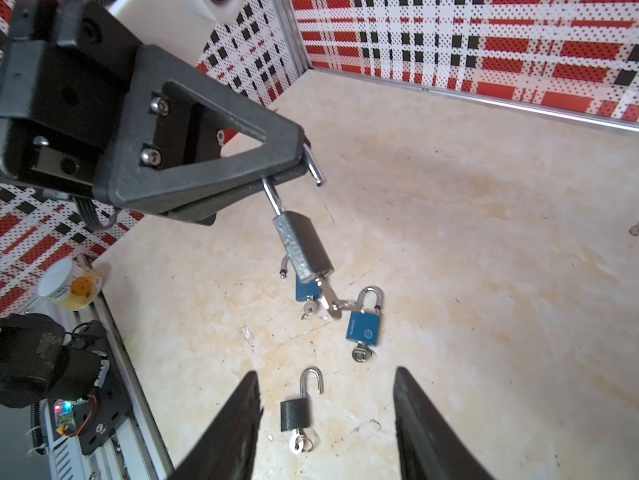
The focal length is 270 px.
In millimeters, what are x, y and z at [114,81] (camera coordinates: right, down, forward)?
(-86, -62, 112)

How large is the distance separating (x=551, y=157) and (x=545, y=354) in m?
0.277

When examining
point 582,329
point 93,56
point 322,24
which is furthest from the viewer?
point 322,24

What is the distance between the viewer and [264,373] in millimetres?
357

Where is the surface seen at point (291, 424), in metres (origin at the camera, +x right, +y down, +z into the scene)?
(-0.031, 0.194, 0.306)

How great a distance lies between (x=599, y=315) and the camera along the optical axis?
0.282 metres

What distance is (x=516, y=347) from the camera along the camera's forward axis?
0.290 metres

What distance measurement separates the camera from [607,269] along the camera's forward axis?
0.983ft

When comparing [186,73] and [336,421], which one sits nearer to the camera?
[186,73]

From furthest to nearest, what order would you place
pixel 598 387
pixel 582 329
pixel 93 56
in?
pixel 582 329
pixel 598 387
pixel 93 56

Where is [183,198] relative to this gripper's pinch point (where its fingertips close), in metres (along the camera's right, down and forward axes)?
(-0.060, -0.066, 0.024)

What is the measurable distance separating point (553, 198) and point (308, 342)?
379 millimetres

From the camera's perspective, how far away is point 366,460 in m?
0.279

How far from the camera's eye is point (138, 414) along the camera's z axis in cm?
37.9

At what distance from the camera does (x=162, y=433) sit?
0.357m

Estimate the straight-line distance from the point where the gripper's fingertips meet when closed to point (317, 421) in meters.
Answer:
0.260

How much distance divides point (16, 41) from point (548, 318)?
435 mm

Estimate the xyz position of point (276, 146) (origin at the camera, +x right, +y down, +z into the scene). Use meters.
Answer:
(-0.018, -0.037, 0.112)

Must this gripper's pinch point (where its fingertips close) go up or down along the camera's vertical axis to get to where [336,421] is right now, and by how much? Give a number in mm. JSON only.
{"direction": "down", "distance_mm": 142}

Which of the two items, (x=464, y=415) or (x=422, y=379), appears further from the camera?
(x=422, y=379)

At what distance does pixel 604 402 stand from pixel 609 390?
12 millimetres

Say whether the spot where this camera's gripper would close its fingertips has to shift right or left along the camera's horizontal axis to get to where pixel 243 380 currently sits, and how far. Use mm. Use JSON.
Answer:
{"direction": "left", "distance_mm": 24}

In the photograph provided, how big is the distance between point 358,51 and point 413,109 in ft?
0.795

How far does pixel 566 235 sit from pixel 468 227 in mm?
109

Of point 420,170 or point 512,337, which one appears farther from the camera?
point 420,170

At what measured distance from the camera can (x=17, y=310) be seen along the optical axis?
0.581 m

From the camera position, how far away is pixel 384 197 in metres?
0.445
